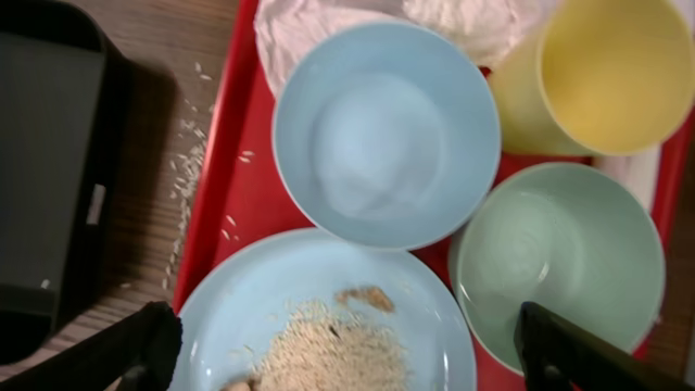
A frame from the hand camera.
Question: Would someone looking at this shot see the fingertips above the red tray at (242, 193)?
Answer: No.

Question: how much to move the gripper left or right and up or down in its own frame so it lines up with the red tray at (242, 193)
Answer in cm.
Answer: The in-plane displacement from the gripper axis to the red tray at (242, 193) amounts to 6.6 centimetres to the left and 2.4 centimetres down.

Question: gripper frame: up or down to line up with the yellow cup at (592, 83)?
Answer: In the tool frame, the vertical direction toward the yellow cup at (592, 83) is up.

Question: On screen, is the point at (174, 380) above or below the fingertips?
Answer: The point at (174, 380) appears below the fingertips in the frame.

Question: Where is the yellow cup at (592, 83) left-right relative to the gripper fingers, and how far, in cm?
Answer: Laterally, the yellow cup at (592, 83) lies away from the gripper tips by 14.3 centimetres to the right.

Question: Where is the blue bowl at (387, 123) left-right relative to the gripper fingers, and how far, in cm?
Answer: Laterally, the blue bowl at (387, 123) lies away from the gripper tips by 2.6 centimetres to the right.

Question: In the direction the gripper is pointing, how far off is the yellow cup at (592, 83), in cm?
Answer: The forward offset of the yellow cup at (592, 83) from the gripper's fingertips along the approach axis is 14.1 centimetres.

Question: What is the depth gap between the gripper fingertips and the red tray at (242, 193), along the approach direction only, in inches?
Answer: The approach depth from the fingertips to the red tray at (242, 193) is about 5.1 inches.

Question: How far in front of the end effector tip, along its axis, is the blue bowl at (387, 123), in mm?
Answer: In the pointing direction, the distance still to close between the jaws and the blue bowl at (387, 123) is 154 millimetres.

